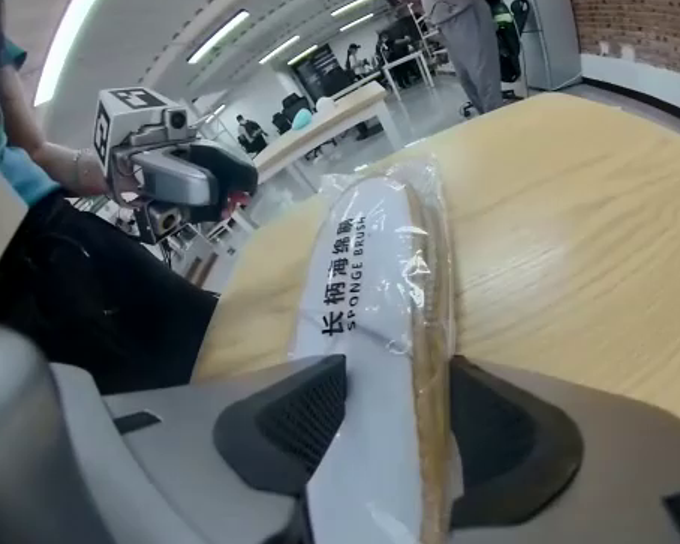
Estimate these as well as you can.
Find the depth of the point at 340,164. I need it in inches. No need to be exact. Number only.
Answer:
120
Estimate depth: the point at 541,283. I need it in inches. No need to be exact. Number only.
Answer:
4
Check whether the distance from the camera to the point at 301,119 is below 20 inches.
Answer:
nope
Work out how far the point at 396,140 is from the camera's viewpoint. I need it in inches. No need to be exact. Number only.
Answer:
33
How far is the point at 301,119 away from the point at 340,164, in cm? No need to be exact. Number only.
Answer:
204
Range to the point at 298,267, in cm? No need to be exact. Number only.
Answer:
25
